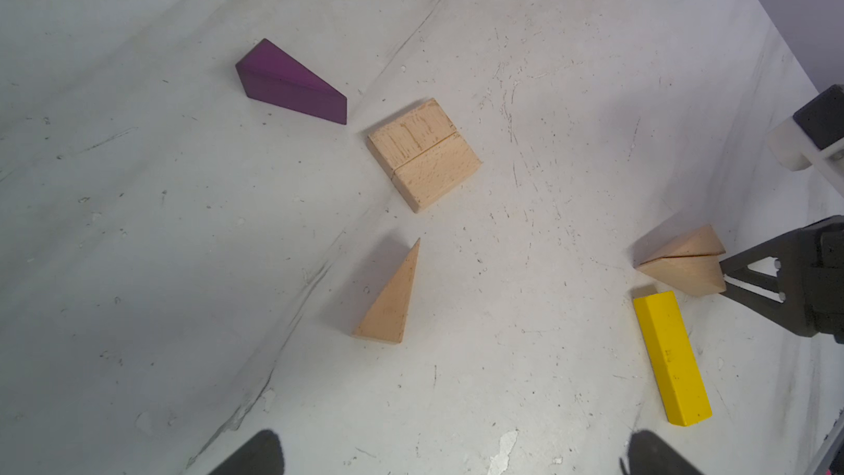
* **fingertip distance (the rectangular block at (666, 340)):** 23cm
